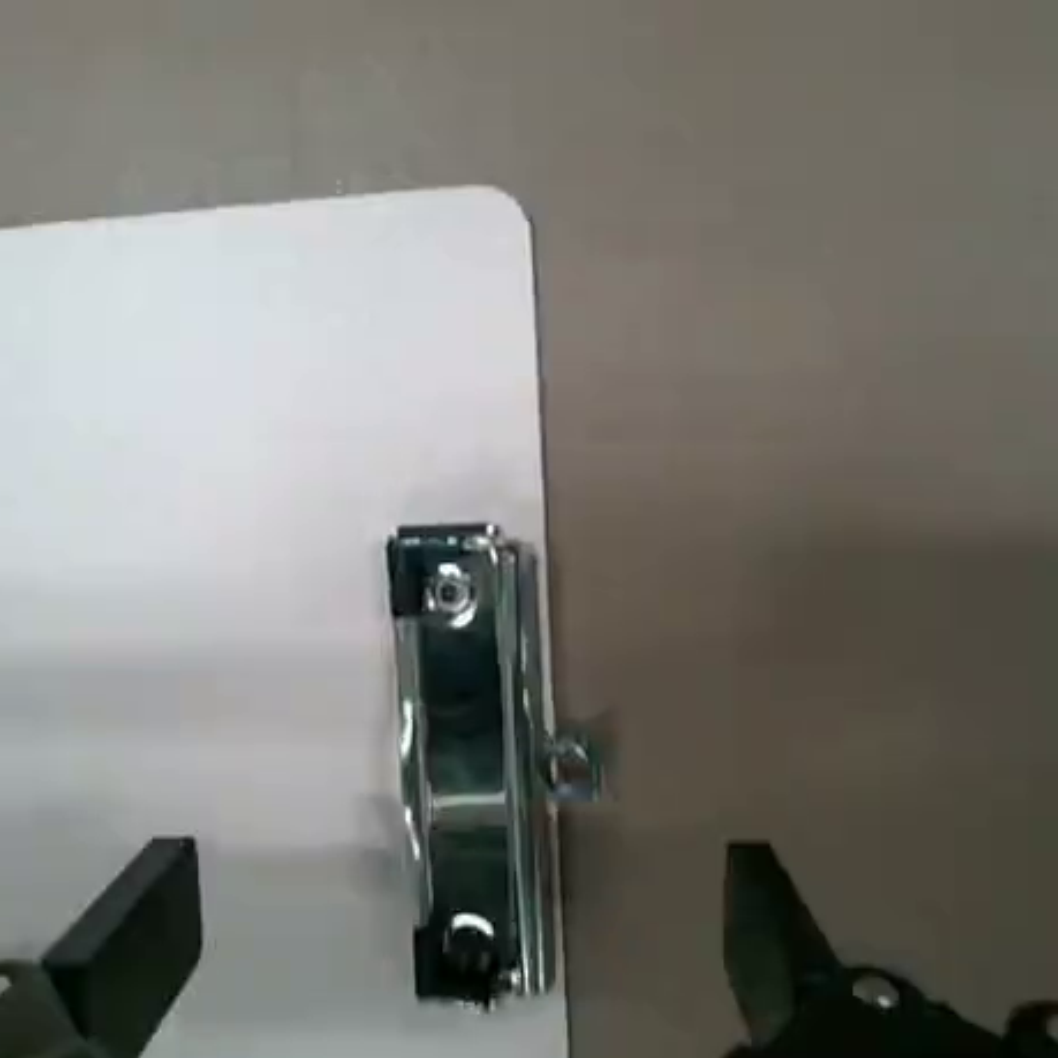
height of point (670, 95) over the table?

0.0 cm

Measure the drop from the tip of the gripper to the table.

2.6 cm

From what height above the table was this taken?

17.2 cm

